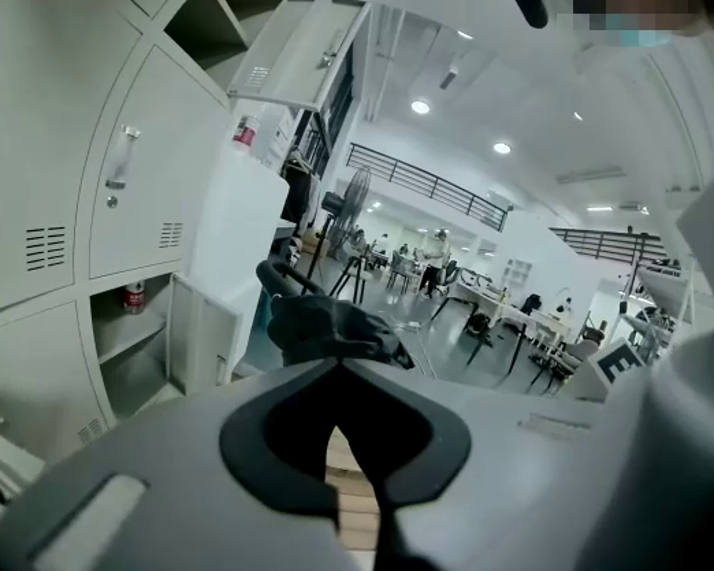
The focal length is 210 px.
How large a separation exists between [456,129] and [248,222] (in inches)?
240.26

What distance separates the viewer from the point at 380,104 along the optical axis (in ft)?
14.503

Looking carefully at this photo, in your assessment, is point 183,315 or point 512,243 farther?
point 512,243

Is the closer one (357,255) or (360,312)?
(360,312)

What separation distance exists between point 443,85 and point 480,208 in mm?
3192

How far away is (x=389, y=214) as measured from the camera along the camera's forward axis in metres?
5.189

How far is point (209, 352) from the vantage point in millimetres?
446

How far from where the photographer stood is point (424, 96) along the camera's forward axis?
11.914 feet

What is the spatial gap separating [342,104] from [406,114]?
1.853 meters

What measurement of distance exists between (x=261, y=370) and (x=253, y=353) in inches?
5.19

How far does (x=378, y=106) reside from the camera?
4.461 metres

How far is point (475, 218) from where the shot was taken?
4994 millimetres

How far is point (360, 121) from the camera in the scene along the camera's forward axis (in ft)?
15.588

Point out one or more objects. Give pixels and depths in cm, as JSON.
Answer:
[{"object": "umbrella", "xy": [330, 326], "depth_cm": 14.7}]

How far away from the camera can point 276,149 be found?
1458 mm

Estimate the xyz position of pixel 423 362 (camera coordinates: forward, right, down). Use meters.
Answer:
(2.020, 0.671, 0.775)

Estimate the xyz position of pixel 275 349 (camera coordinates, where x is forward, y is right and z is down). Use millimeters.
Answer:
(1254, -518, 426)
